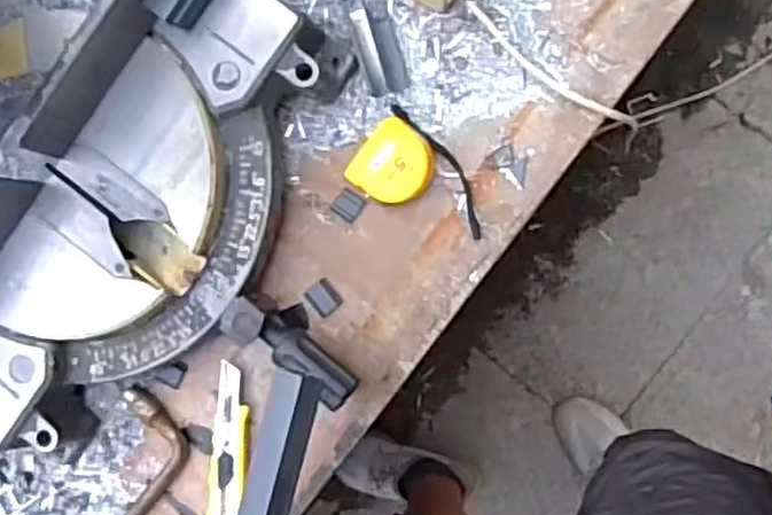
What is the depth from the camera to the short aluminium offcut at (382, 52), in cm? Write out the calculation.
Opposite edges: (361, 6), (386, 98)
Physical span across the view: about 8.9 cm
Span in the image = sqrt((386 - 361)^2 + (98 - 6)^2) = 95 px
Focal length: about 790 px
Depth = focal length * physical span / span in the image = 790 * 8.9 / 95 = 74.0 cm
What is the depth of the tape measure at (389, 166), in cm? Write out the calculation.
Opposite edges: (419, 132), (369, 199)
Physical span across the view: about 7.7 cm
Span in the image = sqrt((419 - 369)^2 + (199 - 132)^2) = 84 px
Depth = focal length * physical span / span in the image = 790 * 7.7 / 84 = 72.4 cm
